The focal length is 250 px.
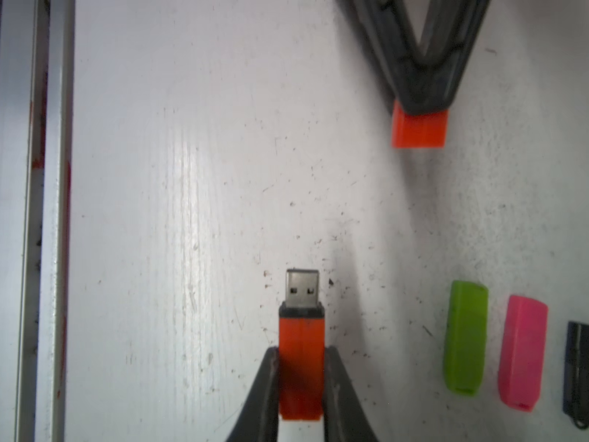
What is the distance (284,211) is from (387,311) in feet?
0.28

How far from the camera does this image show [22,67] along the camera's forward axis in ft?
0.54

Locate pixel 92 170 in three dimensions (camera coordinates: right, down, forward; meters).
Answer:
(-0.124, -0.029, 0.156)

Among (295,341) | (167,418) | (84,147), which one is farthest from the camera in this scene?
(84,147)

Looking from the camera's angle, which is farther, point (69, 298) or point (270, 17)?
point (270, 17)

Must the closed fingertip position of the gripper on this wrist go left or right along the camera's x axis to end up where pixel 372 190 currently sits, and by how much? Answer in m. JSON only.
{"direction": "right", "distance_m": 0.047}

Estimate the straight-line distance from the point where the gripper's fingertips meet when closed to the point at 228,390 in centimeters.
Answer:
7.1

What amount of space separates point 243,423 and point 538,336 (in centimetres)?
17.6

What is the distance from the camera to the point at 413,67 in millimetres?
74

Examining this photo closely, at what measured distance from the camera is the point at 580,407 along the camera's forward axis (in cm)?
13.8

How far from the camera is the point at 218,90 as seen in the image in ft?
0.54

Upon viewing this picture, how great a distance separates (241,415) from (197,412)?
9.8 centimetres

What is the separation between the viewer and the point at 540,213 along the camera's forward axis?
0.16 m

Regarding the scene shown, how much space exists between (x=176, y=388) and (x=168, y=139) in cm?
13.7

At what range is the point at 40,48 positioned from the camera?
0.545ft

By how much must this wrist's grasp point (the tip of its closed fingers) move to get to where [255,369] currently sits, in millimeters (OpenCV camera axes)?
(-25, 28, 47)

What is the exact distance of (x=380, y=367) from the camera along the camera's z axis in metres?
0.14

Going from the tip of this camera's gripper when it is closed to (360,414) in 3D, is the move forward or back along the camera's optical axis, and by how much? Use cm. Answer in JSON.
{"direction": "back", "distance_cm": 3.2}

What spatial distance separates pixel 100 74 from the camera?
16.5cm

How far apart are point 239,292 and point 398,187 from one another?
11.7cm

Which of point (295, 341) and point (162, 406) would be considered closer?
point (295, 341)

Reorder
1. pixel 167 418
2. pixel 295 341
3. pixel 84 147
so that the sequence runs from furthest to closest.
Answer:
pixel 84 147 > pixel 167 418 > pixel 295 341

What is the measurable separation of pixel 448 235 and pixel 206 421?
6.88 inches

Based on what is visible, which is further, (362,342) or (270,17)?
(270,17)

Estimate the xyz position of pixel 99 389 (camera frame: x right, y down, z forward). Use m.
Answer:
(-0.107, 0.086, 0.140)

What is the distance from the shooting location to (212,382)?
0.14 metres

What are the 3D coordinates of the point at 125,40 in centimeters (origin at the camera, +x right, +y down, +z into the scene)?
(-11.3, -11.3, 16.8)
